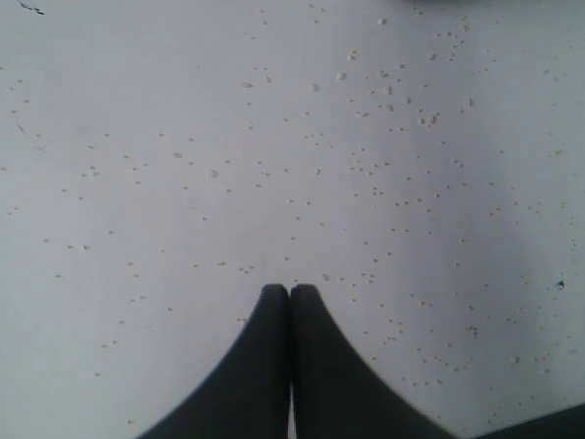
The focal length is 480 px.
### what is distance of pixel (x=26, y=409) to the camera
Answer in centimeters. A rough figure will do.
Maybe 27 cm.

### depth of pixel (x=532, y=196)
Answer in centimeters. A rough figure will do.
Roughly 32 cm from the viewpoint.

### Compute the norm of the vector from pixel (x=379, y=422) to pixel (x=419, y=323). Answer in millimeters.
About 250 mm.

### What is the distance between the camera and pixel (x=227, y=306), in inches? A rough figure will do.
I'd say 11 in.

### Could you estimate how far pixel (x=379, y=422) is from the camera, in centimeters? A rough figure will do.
It's about 7 cm away.

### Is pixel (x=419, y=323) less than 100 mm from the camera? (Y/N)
N.

